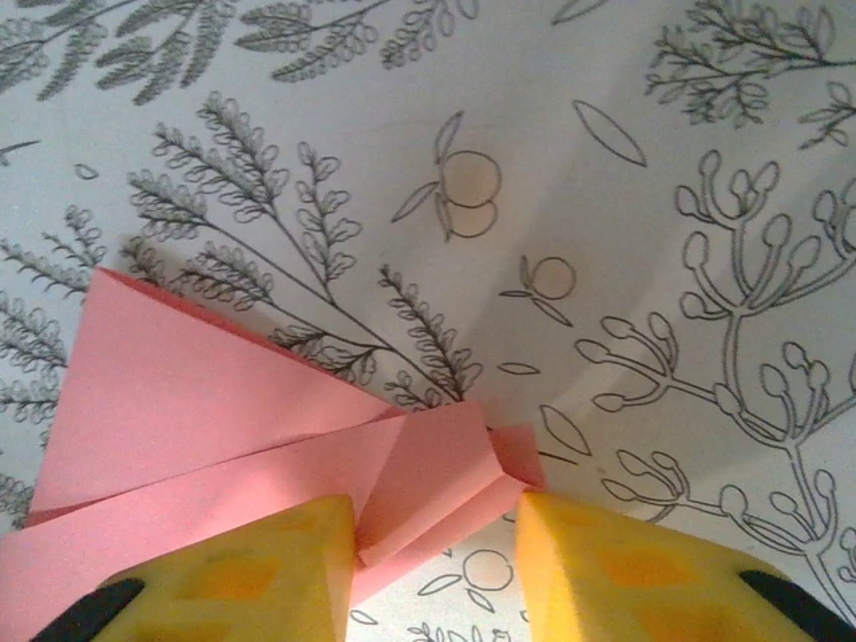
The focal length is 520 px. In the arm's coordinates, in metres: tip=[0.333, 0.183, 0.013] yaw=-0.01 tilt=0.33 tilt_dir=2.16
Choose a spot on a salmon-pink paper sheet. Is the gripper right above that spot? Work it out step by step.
Salmon-pink paper sheet: at (430, 478)
Going straight down, the gripper lands at: (438, 519)
Offset right in the image ~ -0.001 m
Offset up in the image ~ 0.009 m
Image right, in the arm's axes = (cos(yaw), sin(yaw)) = (cos(-0.01), sin(-0.01)) = (1.000, -0.010)
Image up, in the arm's axes = (-sin(yaw), cos(yaw)) = (0.010, 1.000)
Move = offset right * image right + offset up * image up = -0.001 * (1.000, -0.010) + 0.009 * (0.010, 1.000) = (-0.001, 0.009) m
Goal = tip + move = (0.333, 0.183) + (-0.001, 0.009) = (0.332, 0.192) m
Length of the move = sqrt((-0.001)**2 + 0.009**2) = 0.009 m
Lined up (within 0.02 m)? 0.009 < 0.02, so yes
